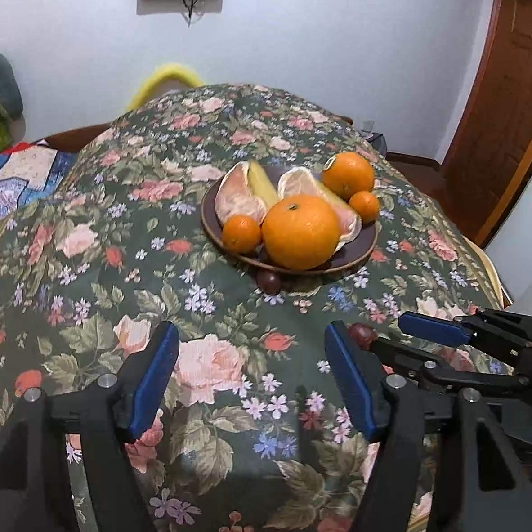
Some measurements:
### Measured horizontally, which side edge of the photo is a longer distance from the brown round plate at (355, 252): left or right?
left

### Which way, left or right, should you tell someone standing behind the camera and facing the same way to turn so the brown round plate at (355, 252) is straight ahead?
right

